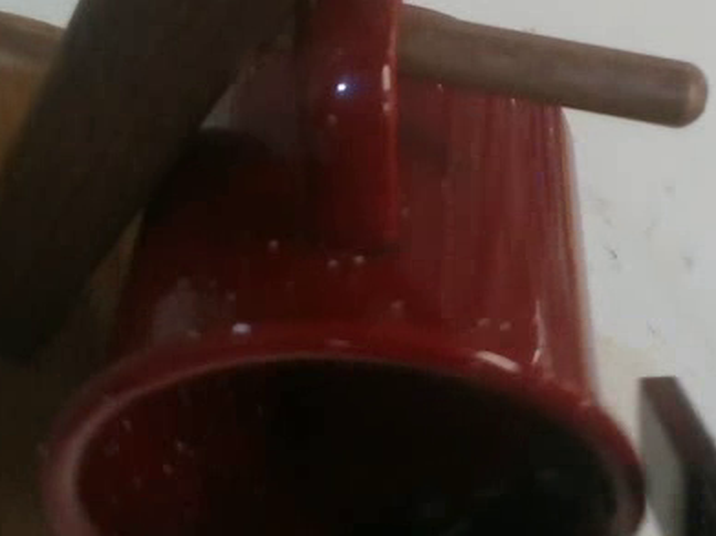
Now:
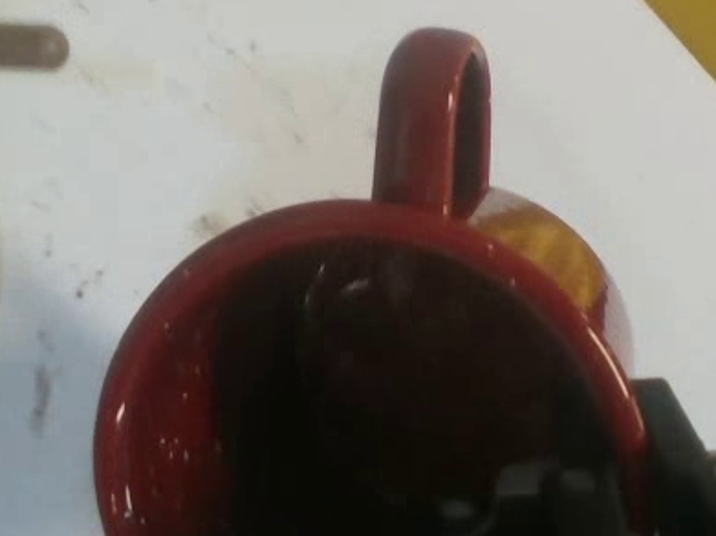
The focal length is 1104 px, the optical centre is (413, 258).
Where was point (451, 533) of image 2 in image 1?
moved
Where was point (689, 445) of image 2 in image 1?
on the gripper
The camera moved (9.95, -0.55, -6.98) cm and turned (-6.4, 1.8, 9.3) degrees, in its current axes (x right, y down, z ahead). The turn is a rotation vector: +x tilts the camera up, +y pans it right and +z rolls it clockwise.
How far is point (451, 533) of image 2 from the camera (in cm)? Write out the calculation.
Same point in image 1: it moved, so can't triangulate
Depth ≈ 13.3 cm
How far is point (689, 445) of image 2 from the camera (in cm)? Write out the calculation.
Same point in image 1: it moves with the camera, so can't triangulate
Depth ≈ 15.2 cm
